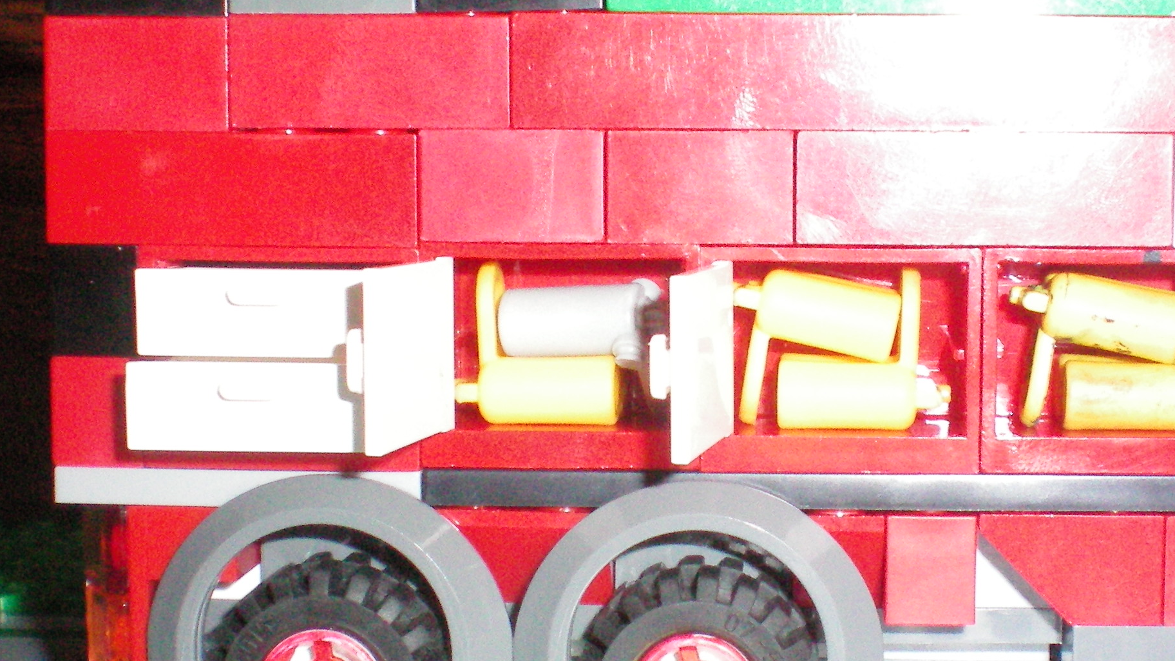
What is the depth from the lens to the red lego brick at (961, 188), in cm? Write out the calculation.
Edge pixels: (794, 188), (1172, 188)
Real size across the view ≈ 3.3 cm
Size in the image = 1172 − 794 = 378 px
Focal length ≈ 2310 px
Depth = focal length × real size / size in the image = 2310 × 3.3 / 378 = 20.2 cm
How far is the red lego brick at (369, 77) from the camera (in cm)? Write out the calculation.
Edge pixels: (229, 70), (509, 72)
Real size across the view ≈ 2.4 cm
Size in the image = √((509 − 229)² + (72 − 70)²) = 280 px
Depth = focal length × real size / size in the image = 2310 × 2.4 / 280 = 19.8 cm
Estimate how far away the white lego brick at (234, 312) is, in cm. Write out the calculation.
Edge pixels: (136, 311), (350, 314)
Real size across the view ≈ 1.8 cm
Size in the image = √((350 − 136)² + (314 − 311)²) = 214 px
Depth = focal length × real size / size in the image = 2310 × 1.8 / 214 = 19.4 cm
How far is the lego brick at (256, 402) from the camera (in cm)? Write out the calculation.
Edge pixels: (125, 404), (358, 407)
Real size across the view ≈ 2.0 cm
Size in the image = √((358 − 125)² + (407 − 404)²) = 233 px
Depth = focal length × real size / size in the image = 2310 × 2.0 / 233 = 19.8 cm
